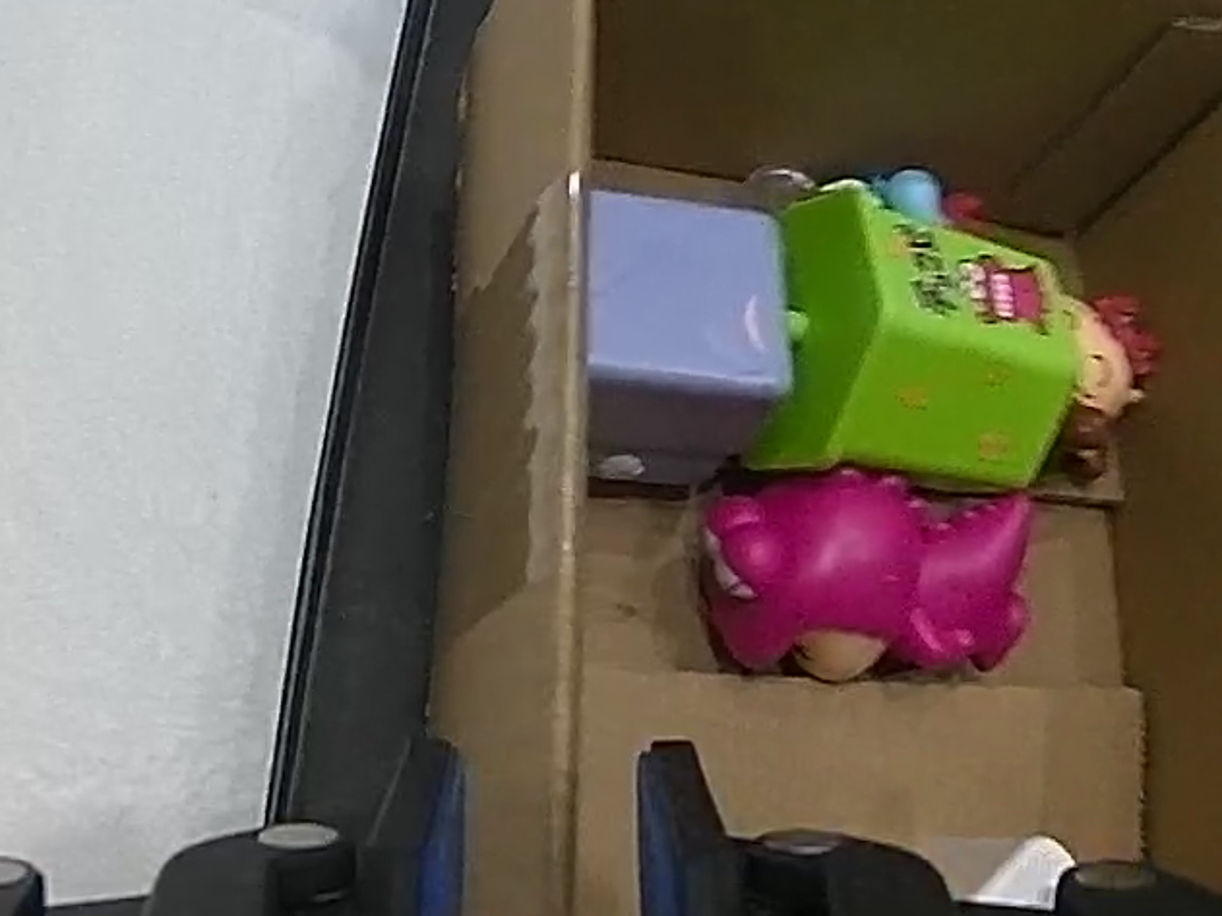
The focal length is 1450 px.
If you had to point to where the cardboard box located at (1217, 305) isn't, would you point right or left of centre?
Left.

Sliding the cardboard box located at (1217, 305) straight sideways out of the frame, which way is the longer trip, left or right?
Left.

